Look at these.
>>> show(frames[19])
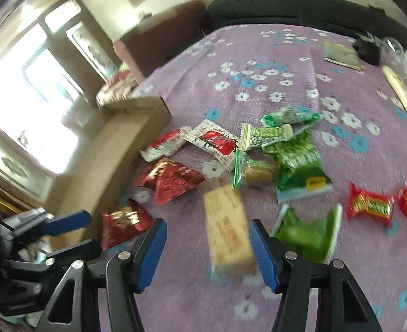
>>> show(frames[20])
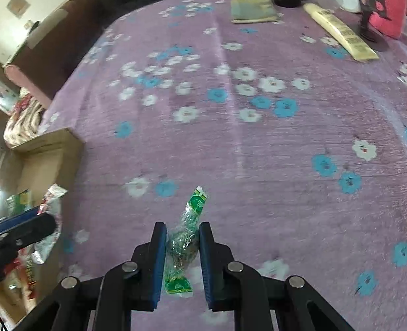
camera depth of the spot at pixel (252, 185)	6.5in
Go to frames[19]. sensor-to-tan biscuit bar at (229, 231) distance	5.1in
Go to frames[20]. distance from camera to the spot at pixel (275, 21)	10.0in
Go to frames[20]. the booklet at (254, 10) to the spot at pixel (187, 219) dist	14.2in
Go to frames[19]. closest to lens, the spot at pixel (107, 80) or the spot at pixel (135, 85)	The spot at pixel (135, 85)
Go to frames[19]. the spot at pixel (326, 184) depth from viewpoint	4.7in
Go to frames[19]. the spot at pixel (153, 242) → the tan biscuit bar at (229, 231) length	2.6in
